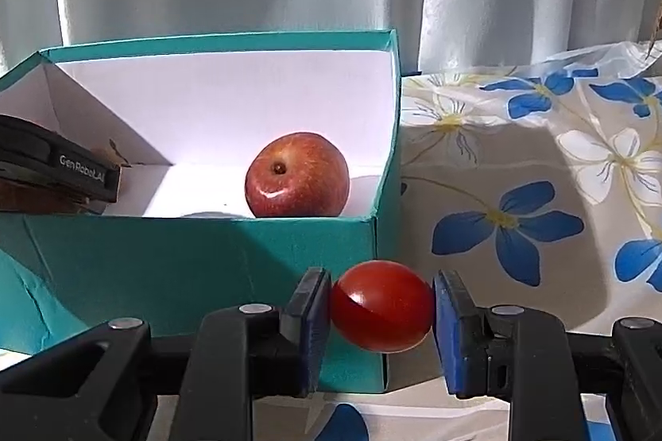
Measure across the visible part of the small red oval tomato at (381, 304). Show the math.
Real span ≈ 2.2 cm
Edge pixels: (381, 261), (381, 353)
Apparent span = 353 − 261 = 92 px
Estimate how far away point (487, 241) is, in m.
0.368
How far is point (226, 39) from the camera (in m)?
0.402
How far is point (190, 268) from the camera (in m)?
0.235
